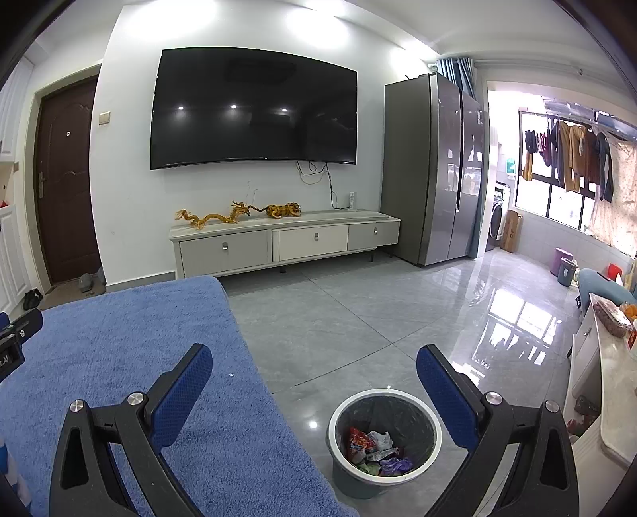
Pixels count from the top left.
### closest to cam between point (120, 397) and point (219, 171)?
Point (120, 397).

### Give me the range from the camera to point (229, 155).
About 1.40 m.

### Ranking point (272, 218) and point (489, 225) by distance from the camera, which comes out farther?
Point (489, 225).

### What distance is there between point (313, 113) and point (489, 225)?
About 2.36 m.

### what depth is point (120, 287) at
About 1.36 m.

